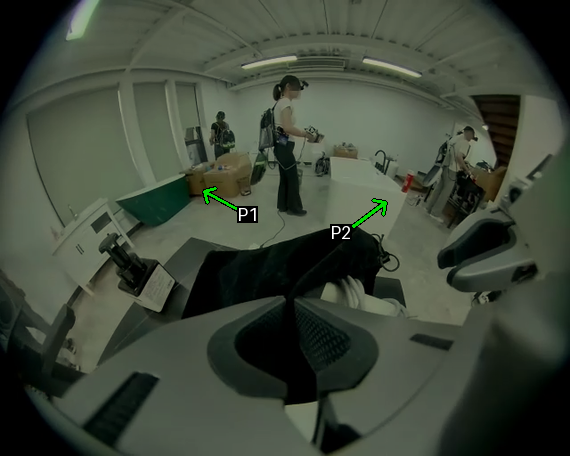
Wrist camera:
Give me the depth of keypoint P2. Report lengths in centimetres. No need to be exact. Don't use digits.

one hundred twelve centimetres

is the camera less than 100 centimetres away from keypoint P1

no

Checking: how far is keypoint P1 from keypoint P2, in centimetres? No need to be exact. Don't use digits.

two hundred eighty-four centimetres

